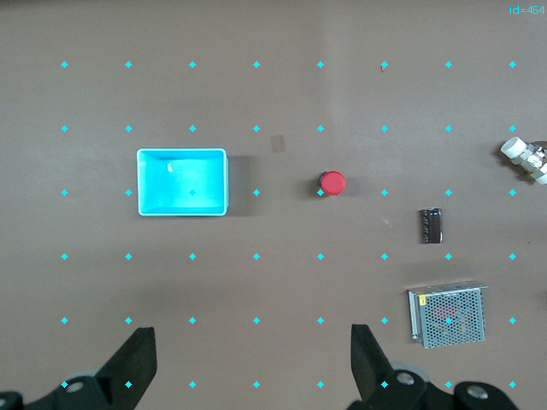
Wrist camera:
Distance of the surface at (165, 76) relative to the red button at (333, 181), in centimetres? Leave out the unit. 35.4
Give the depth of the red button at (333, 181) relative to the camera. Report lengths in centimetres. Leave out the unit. 52.7
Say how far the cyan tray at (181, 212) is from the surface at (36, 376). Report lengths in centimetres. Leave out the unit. 43.9
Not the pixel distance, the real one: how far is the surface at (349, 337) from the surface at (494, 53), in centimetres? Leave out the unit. 58.1
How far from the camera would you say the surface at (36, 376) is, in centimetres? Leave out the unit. 62.8
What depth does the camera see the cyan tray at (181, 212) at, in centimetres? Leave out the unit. 55.7
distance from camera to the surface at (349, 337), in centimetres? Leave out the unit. 62.3
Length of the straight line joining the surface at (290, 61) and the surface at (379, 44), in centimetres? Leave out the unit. 16.4
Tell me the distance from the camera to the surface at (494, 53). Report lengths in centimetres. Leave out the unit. 58.9
